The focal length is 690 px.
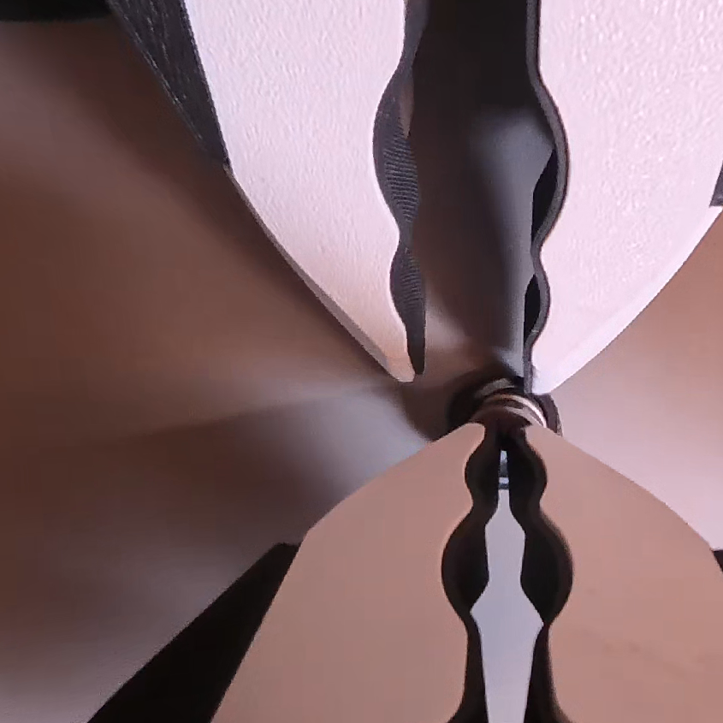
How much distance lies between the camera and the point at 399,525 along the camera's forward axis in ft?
0.320

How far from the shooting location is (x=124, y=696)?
0.076 metres

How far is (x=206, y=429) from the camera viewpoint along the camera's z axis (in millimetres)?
168

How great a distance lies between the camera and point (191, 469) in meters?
0.169

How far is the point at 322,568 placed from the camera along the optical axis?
0.298 ft

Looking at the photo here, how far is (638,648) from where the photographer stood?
0.229ft

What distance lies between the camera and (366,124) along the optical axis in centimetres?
10.1
